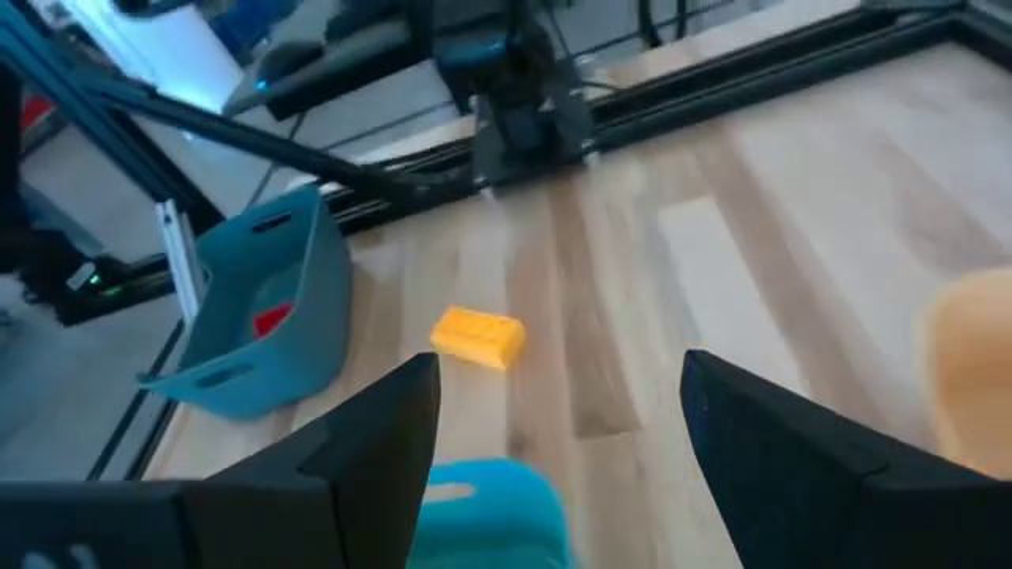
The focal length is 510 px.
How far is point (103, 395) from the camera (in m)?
2.140
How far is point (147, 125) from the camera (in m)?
0.483
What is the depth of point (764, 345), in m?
0.302
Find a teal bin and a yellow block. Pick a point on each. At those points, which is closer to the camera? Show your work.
Teal bin: at (272, 255), depth ≈ 52.6 cm
Yellow block: at (479, 337), depth ≈ 35.8 cm
Depths: 35.8 < 52.6
Closer to the camera: yellow block
